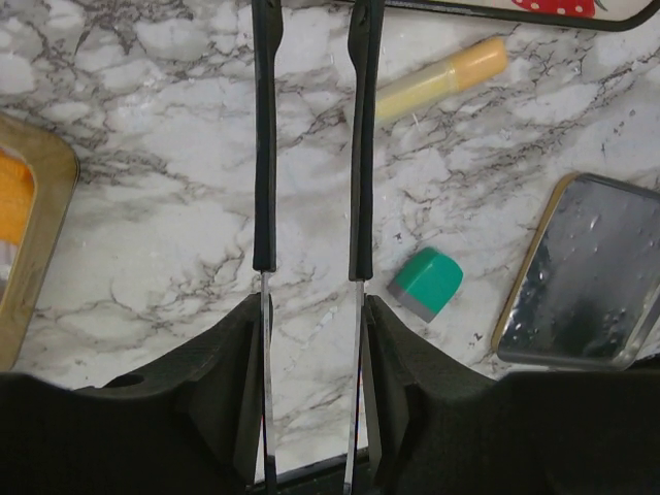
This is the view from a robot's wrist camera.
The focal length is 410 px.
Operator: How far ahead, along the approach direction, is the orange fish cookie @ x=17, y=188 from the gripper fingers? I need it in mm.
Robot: ~90 mm
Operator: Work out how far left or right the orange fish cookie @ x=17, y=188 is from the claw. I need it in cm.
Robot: 17.0 cm to the left
